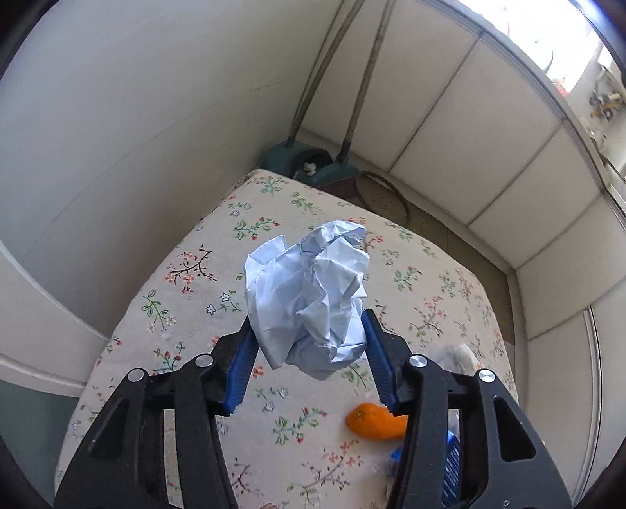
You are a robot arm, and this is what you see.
Q1. Check: the spot at (232,116) nearer than 190 millimeters to camera?
A1. Nope

Q2. Is distance camera to the spot at (440,128) smaller than 290 millimeters?
A2. Nope

Q3. Between the spot at (374,192) and the spot at (268,390), which is nearer the lens? Reply in plain English.
A3. When the spot at (268,390) and the spot at (374,192) are compared by distance to the camera, the closer is the spot at (268,390).

Q4. Can you tell me whether the spot at (252,377) or the spot at (382,173) is closer to the camera? Reply in plain English.
A4. Of the spot at (252,377) and the spot at (382,173), the shallower in depth is the spot at (252,377).

